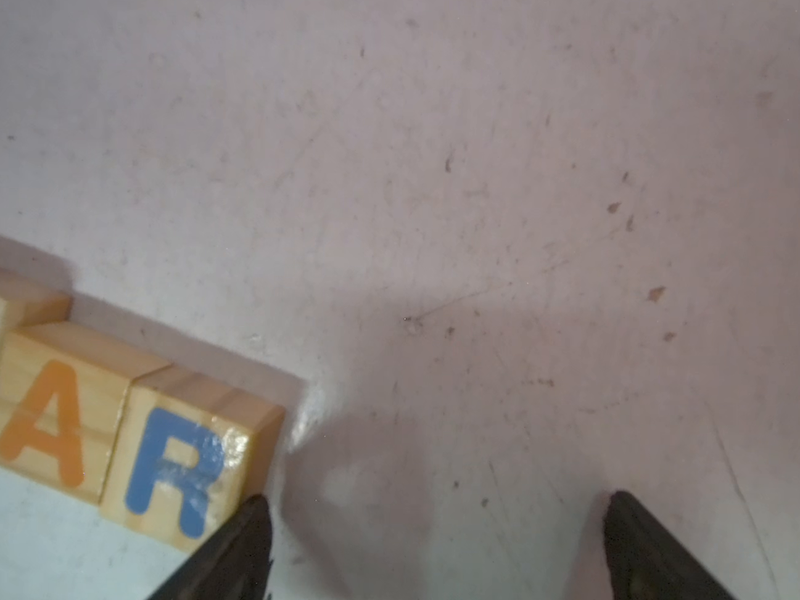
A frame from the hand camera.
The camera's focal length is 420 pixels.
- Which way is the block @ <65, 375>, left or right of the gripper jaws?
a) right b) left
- b
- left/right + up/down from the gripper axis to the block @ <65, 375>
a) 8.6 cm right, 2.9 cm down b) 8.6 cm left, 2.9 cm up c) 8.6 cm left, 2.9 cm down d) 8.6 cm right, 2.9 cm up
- b
